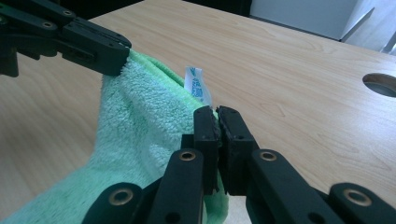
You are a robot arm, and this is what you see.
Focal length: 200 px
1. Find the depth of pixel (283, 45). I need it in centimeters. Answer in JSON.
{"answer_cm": 34.0}
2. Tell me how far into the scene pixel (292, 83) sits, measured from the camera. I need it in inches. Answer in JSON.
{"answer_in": 10.5}
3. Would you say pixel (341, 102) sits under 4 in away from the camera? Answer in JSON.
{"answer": false}
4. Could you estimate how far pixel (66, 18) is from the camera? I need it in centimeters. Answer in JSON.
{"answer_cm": 13.3}
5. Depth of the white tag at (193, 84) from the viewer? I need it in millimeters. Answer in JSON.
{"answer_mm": 113}
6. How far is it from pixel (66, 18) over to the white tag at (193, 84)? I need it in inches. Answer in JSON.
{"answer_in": 3.9}
